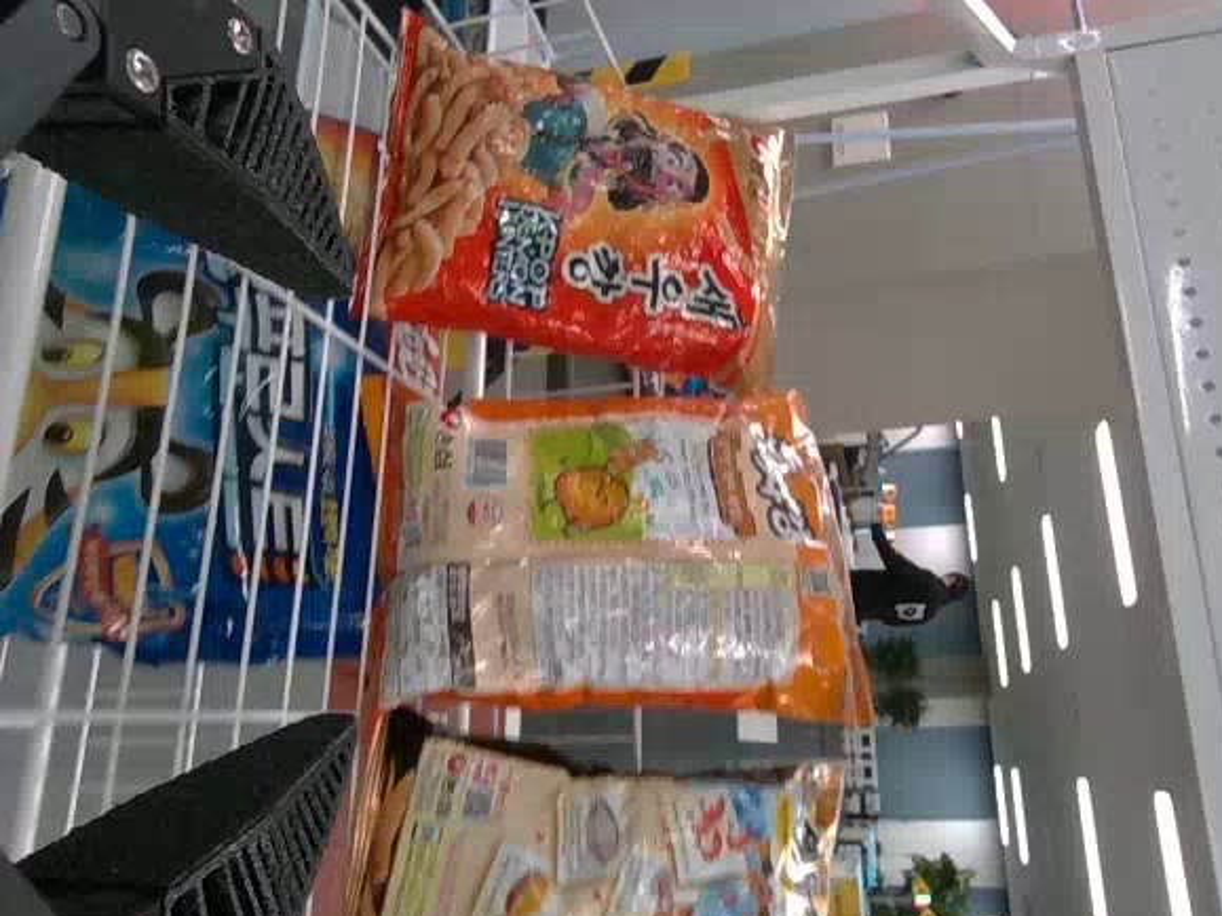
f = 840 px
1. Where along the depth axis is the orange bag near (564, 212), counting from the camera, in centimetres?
Looks like 40.6 centimetres.
